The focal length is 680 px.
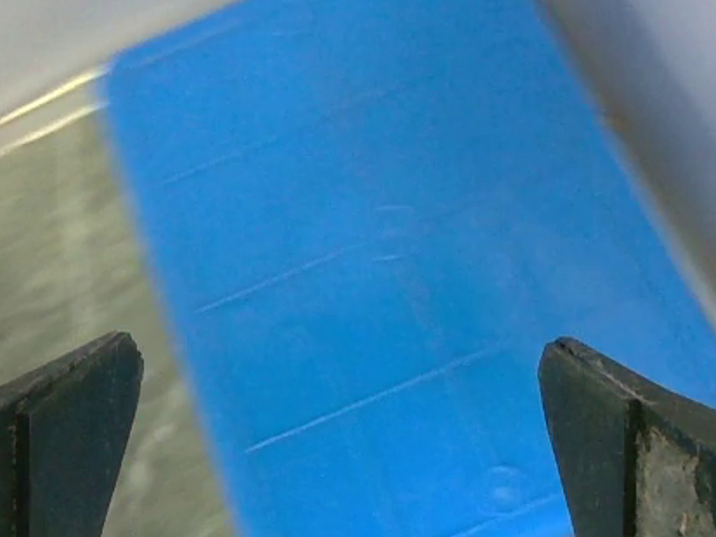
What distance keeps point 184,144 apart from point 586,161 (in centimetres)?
21.5

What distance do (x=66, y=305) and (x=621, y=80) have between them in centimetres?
43.3

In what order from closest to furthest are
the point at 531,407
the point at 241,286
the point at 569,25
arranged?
the point at 531,407 → the point at 241,286 → the point at 569,25

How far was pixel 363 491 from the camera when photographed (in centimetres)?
32.5

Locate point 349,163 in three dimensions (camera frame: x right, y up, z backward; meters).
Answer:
(-0.005, 0.056, -0.362)

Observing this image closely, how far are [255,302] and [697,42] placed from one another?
0.953 ft

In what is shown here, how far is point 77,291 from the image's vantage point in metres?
0.500

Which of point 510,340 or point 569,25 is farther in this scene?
point 569,25

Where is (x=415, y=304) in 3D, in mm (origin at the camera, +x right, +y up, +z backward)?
(29, -18, -342)

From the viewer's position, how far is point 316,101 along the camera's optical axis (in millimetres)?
372

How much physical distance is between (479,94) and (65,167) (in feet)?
1.089

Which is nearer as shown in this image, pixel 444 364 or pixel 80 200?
pixel 444 364

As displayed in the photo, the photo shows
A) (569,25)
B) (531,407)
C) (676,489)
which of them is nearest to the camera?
(676,489)

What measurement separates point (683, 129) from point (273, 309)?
0.291 m

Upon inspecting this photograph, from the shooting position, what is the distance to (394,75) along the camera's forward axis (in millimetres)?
370

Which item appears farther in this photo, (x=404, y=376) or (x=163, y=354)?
(x=163, y=354)

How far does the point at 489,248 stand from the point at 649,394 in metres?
0.239

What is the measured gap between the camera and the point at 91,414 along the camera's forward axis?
120mm

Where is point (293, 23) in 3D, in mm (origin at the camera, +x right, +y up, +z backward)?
(-36, 138, -384)

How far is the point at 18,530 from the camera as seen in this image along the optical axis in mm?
95

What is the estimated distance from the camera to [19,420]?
94 millimetres

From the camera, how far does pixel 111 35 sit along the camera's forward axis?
1.675 feet

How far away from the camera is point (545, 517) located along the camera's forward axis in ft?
1.027
